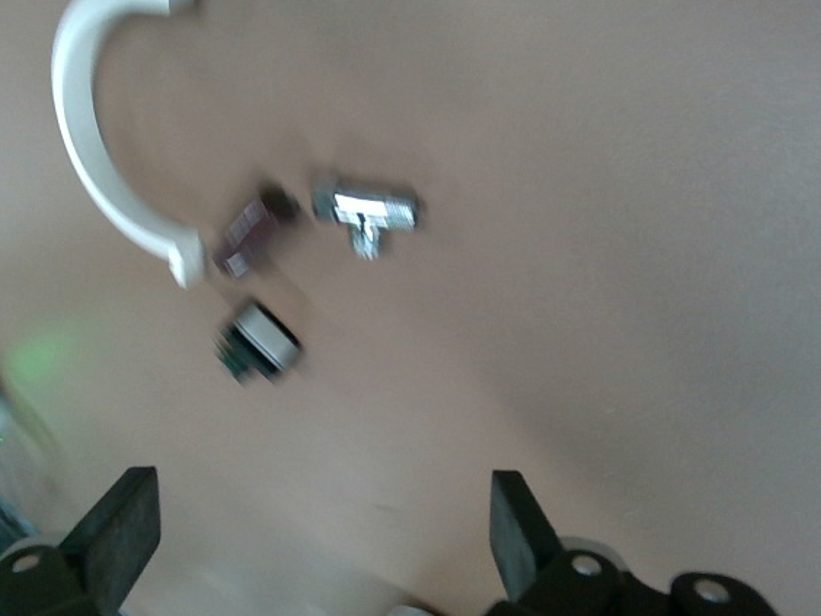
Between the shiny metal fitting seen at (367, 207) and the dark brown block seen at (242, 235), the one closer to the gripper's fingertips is the shiny metal fitting.
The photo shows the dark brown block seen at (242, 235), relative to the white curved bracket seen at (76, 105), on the right.
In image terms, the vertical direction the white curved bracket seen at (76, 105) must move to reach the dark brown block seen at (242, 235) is down.
